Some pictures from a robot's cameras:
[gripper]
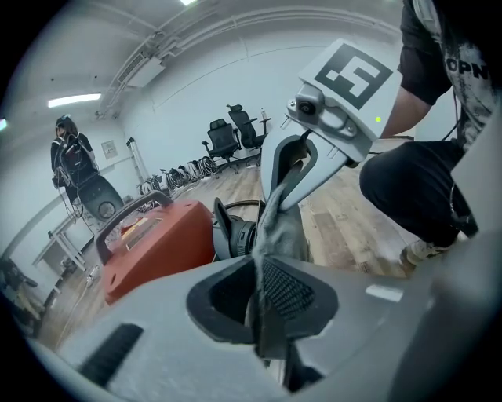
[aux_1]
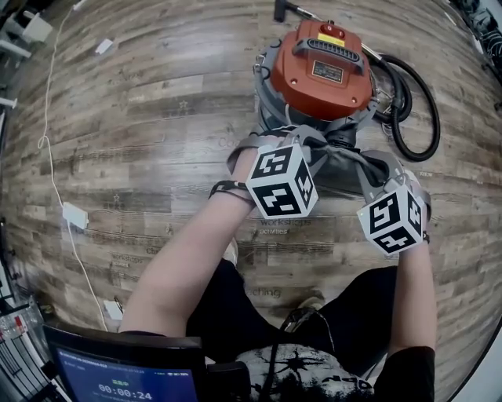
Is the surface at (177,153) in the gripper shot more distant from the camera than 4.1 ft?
yes
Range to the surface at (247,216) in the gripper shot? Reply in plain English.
Approximately 2.7 ft.
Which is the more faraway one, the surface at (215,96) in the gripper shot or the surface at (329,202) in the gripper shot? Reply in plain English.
The surface at (215,96) in the gripper shot is the farther one.
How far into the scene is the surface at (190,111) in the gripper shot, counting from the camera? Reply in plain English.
7.0 ft from the camera.
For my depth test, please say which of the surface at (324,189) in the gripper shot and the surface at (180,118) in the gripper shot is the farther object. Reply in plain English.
The surface at (180,118) in the gripper shot is more distant.
